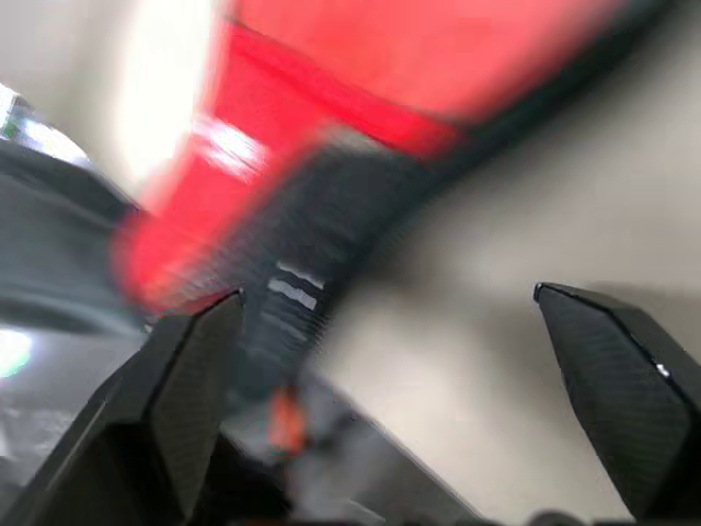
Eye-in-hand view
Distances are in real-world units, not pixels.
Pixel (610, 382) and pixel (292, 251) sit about 8.6 centimetres from each other.
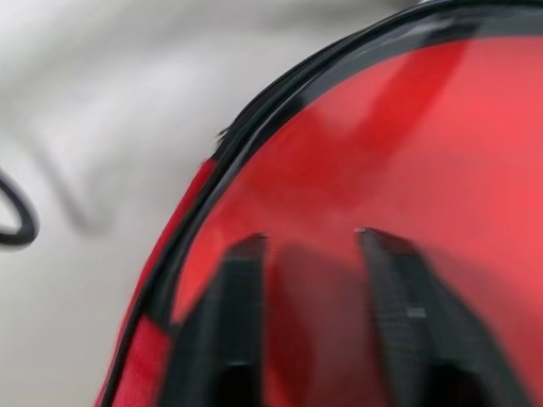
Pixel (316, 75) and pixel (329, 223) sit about 4.8 centimetres from each other.
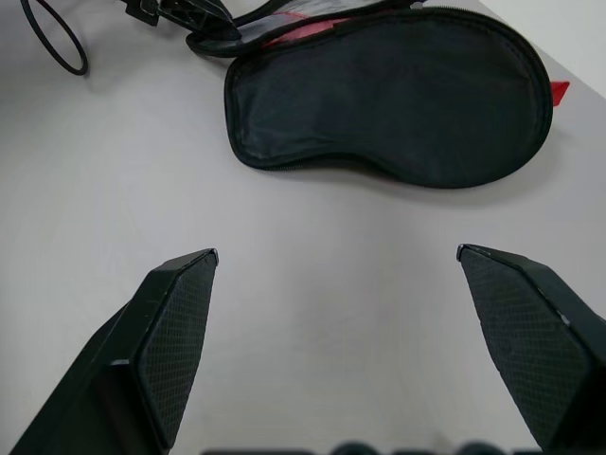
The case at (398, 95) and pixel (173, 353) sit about 28.8 centimetres from each other.
